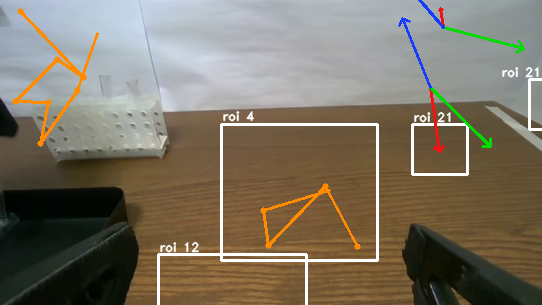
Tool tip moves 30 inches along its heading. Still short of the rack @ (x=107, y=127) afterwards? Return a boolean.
False
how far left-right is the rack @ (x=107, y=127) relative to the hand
Looks like 11 inches left.
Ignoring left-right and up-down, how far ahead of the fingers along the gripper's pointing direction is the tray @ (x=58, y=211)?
6 inches from the fingertips.
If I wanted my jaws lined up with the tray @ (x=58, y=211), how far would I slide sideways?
Approximately 10 inches left.
